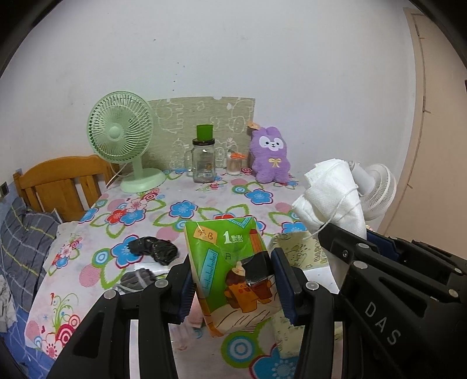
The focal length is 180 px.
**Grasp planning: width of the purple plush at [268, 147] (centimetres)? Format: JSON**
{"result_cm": 11.5}

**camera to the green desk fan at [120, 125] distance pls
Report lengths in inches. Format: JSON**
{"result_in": 14.3}

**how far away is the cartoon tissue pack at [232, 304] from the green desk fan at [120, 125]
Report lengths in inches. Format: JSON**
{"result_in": 18.8}

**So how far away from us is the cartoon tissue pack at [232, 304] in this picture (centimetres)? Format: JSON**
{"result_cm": 8.6}

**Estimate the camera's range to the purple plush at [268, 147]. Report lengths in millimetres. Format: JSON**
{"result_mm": 583}

